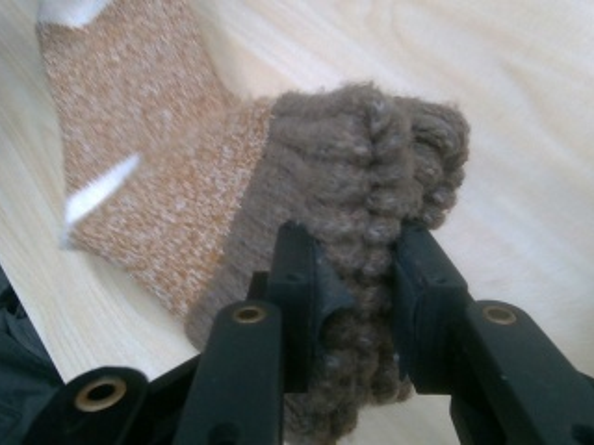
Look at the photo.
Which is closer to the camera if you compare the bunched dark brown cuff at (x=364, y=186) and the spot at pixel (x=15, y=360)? The bunched dark brown cuff at (x=364, y=186)
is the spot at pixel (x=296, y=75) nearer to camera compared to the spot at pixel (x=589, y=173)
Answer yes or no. No
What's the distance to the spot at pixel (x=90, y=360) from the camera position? 8.1 inches
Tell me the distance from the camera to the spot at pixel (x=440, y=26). 8.1 inches
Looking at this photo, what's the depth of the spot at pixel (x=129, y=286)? 8.4 inches
